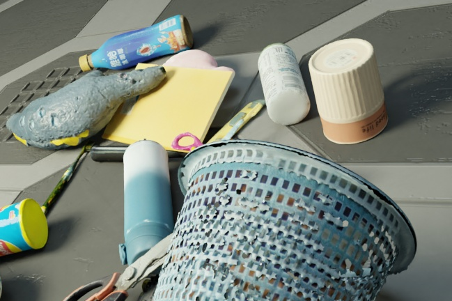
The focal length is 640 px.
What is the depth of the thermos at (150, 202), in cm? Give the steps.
Opposite edges: (141, 140), (136, 260)
True size across the view ≈ 15.5 cm
Size in the image = √((141 - 136)² + (260 - 140)²) = 120 px
Distance from the camera = focal length × true size / size in the image = 640 × 15.5 / 120 = 82.7 cm
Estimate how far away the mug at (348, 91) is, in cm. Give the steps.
Opposite edges: (338, 40), (358, 142)
True size across the view ≈ 13.4 cm
Size in the image = √((358 - 338)² + (142 - 40)²) = 104 px
Distance from the camera = focal length × true size / size in the image = 640 × 13.4 / 104 = 82.5 cm
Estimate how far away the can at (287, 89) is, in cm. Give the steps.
Opposite edges: (272, 43), (292, 125)
True size across the view ≈ 12.1 cm
Size in the image = √((292 - 272)² + (125 - 43)²) = 84 px
Distance from the camera = focal length × true size / size in the image = 640 × 12.1 / 84 = 92.2 cm
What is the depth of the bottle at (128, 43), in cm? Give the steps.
Opposite edges: (78, 64), (190, 29)
True size across the view ≈ 22.1 cm
Size in the image = √((190 - 78)² + (64 - 29)²) = 117 px
Distance from the camera = focal length × true size / size in the image = 640 × 22.1 / 117 = 120.9 cm
